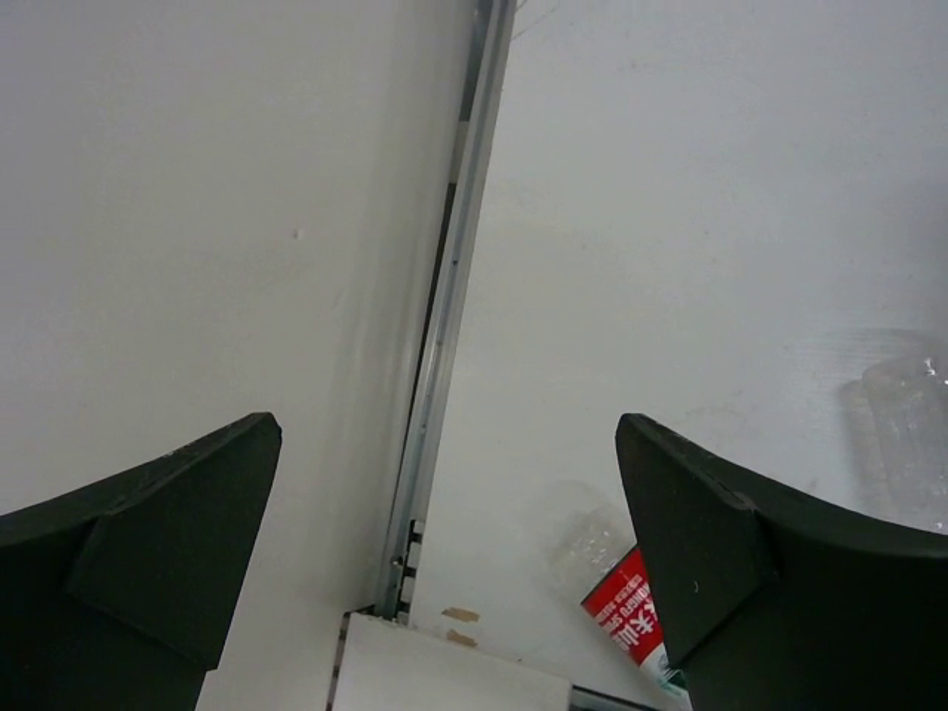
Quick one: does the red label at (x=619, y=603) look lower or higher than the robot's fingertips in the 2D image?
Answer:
Lower
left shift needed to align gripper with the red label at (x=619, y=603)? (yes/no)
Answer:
No
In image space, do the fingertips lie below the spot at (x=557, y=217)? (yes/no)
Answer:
Yes
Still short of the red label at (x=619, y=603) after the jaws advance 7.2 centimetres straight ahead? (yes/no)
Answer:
No
